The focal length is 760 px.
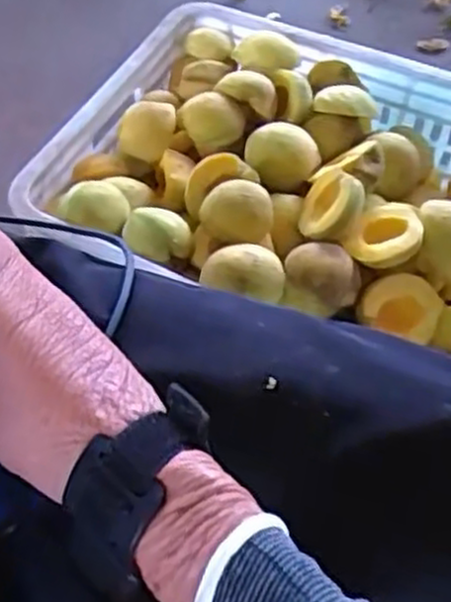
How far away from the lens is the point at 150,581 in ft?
0.964

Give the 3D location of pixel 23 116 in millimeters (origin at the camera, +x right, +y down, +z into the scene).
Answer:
(-319, -289, 1141)

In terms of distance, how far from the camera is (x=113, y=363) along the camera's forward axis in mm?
318

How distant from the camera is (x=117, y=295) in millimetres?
426

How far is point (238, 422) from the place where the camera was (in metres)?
0.378

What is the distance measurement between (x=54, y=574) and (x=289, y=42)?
1.983ft

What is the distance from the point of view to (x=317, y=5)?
3.998 ft

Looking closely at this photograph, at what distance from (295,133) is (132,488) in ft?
1.593

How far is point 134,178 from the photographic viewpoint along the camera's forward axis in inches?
27.05

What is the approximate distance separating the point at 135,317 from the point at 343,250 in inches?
10.99

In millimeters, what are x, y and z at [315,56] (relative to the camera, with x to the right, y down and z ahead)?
(95, -256, 782)

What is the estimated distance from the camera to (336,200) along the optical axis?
64.2cm

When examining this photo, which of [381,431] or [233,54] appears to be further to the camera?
[233,54]

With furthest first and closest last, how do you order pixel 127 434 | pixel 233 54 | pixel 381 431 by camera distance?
pixel 233 54 > pixel 381 431 > pixel 127 434

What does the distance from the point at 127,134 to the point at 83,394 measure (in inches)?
17.49

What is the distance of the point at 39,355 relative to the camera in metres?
0.303

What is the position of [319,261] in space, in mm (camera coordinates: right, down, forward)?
(73, -34, 622)

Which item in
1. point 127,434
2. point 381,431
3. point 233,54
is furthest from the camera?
point 233,54

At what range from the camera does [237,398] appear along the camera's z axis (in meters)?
0.382

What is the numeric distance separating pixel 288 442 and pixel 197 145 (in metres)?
0.407

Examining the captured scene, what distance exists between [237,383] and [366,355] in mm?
65

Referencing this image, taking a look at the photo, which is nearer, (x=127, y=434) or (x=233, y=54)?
(x=127, y=434)
